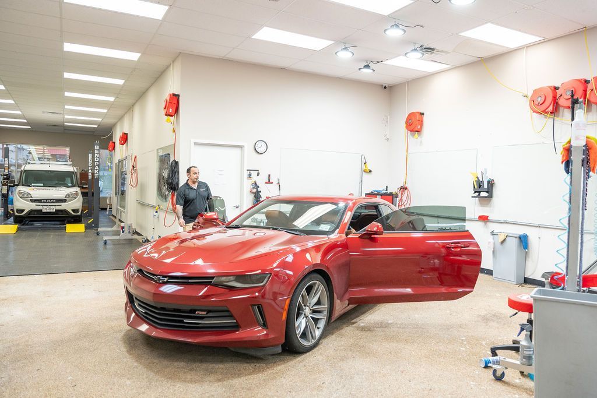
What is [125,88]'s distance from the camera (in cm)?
1016

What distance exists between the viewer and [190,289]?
109 inches

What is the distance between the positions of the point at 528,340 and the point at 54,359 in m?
3.17

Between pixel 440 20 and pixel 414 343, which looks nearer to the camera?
pixel 414 343

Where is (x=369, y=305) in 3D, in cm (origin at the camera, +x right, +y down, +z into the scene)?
(74, 111, 454)

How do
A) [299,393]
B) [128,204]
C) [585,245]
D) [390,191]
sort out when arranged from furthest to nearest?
[128,204], [390,191], [585,245], [299,393]

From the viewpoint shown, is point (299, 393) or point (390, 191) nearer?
point (299, 393)

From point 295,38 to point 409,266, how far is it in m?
3.94

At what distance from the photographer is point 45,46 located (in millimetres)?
6926

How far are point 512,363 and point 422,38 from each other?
4.68 meters

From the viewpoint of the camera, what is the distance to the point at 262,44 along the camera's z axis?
6.47 m

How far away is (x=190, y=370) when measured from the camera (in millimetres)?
2828

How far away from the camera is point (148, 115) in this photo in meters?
9.81

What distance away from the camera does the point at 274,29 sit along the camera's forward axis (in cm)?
587

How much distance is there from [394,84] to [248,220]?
19.1 ft

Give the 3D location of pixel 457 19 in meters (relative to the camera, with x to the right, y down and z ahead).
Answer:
(1.96, -2.21, 5.35)

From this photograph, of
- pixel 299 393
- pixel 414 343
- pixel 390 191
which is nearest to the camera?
pixel 299 393

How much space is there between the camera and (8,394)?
8.05 feet

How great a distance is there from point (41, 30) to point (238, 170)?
136 inches

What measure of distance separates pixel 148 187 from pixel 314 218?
693 centimetres

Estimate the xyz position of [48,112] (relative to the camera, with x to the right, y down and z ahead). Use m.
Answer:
(-8.07, -2.78, 14.03)

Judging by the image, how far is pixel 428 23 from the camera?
5523 mm
